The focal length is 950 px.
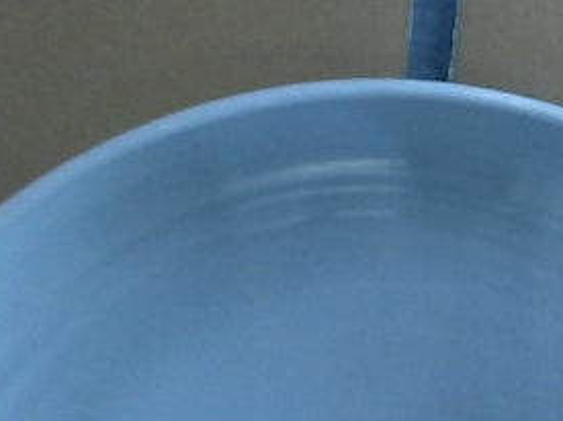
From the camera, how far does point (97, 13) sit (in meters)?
0.18

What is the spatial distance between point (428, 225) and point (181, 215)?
0.148 feet

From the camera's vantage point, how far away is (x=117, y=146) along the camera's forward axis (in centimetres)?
15.3

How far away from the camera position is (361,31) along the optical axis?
0.594 ft

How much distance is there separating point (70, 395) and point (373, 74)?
80 mm

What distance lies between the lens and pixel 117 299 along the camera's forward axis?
0.17 m

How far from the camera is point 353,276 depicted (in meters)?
0.17

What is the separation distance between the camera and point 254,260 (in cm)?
17.4

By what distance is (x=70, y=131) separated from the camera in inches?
7.08

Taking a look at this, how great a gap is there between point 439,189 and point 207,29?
54mm

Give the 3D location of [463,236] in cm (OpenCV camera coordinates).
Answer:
(3.3, 0.5, 17.5)

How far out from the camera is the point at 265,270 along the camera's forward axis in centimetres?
17.4

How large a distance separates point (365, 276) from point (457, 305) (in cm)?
1.8

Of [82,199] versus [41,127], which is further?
[41,127]

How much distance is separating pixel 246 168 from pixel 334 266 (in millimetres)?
26

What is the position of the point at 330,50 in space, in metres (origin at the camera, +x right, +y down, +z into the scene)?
(0.010, -0.031, 0.181)

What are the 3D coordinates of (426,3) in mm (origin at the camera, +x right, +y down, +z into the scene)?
(28, -41, 181)

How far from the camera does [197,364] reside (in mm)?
175
